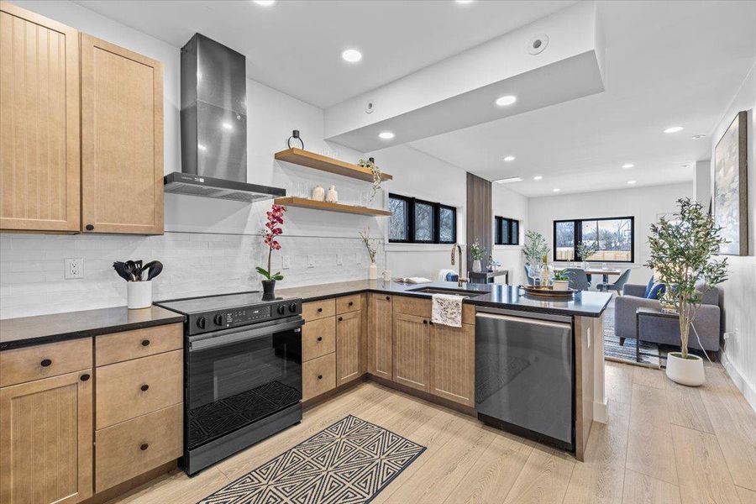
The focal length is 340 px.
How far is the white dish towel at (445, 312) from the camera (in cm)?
258.0
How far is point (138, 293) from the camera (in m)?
2.09
